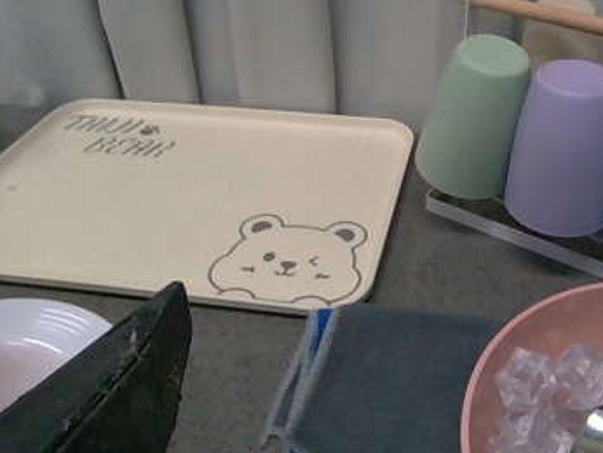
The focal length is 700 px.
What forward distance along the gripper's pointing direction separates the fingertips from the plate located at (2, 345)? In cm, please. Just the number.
24.3
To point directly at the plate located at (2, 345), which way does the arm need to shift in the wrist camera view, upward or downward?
down
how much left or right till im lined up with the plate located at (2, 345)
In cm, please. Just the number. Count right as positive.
-26.7
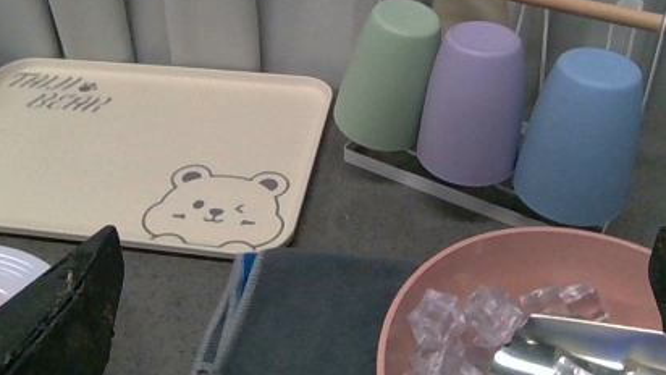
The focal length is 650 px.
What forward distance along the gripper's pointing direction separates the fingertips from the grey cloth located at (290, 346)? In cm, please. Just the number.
19.8
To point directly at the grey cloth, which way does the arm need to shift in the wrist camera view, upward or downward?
down
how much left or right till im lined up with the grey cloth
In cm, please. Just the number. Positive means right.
-2.8
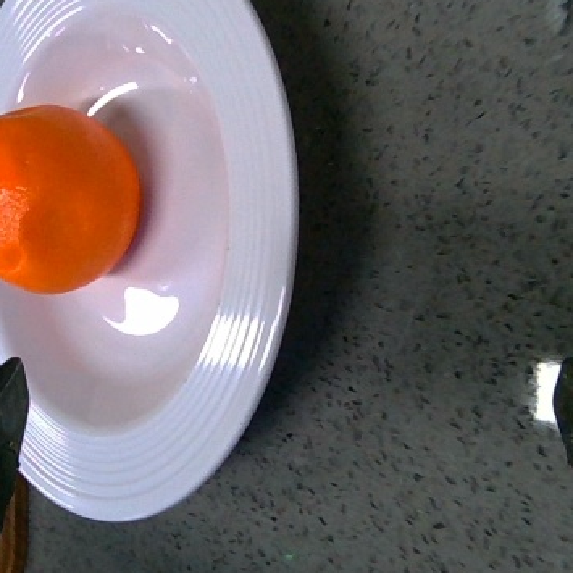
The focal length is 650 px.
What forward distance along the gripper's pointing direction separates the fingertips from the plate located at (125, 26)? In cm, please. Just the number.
17.7
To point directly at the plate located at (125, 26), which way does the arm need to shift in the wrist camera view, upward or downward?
up
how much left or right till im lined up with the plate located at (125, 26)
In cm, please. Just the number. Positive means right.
-4.7
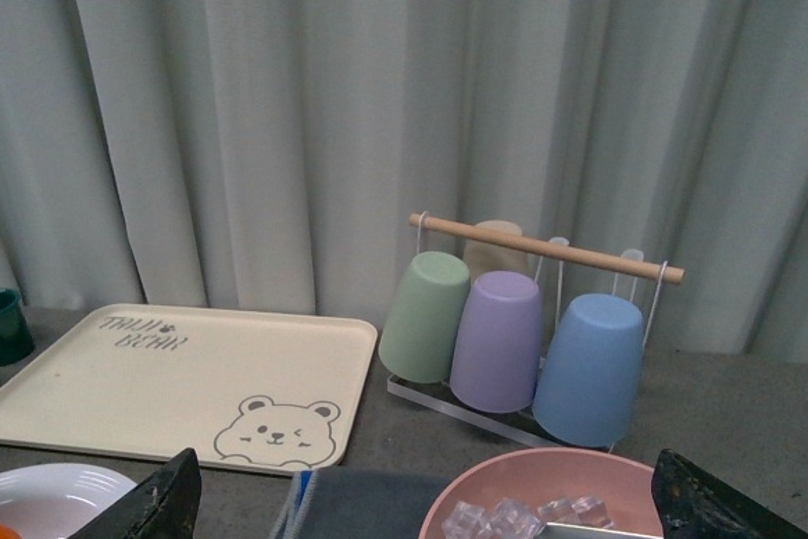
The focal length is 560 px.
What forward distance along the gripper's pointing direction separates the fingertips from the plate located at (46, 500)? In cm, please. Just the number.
23.9
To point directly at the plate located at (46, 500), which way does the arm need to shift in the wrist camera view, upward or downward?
down
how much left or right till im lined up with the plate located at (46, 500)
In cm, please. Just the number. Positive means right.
-26.8
